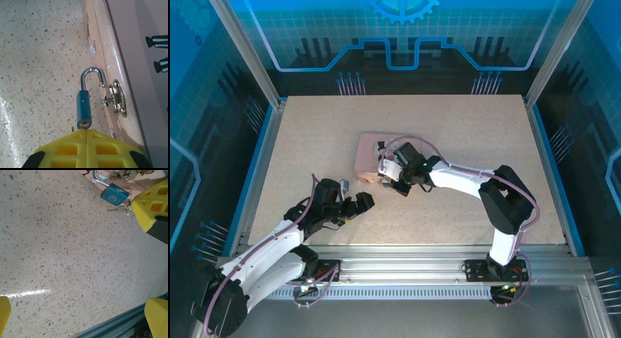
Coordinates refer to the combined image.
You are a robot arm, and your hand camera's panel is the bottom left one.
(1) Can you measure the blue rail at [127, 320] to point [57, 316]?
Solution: 240 mm
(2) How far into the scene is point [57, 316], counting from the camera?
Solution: 181 mm
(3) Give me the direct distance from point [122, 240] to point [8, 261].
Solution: 212 mm
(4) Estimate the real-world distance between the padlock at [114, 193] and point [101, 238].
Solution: 81 mm
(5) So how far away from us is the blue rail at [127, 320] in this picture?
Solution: 351 mm
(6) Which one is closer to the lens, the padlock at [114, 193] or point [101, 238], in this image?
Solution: the padlock at [114, 193]
